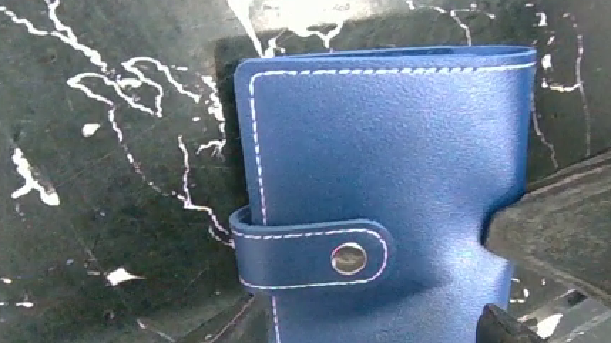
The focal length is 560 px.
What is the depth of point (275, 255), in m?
0.150
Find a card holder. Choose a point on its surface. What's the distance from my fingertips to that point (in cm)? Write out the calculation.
Where the fingertips would meet: at (368, 315), depth ≈ 14.9 cm
Card holder: at (383, 155), depth ≈ 14.3 cm
Ahead = object depth - fingertip depth = 14.3 - 14.9 = -0.6 cm
Right of the fingertips ≈ 0.4 cm
Down from the fingertips ≈ -4.2 cm
Total distance = √(ahead² + right² + down²) = √((-0.6)² + 0.4² + (-4.2)²) = 4.3 cm
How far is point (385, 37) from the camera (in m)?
0.155
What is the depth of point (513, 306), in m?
0.229
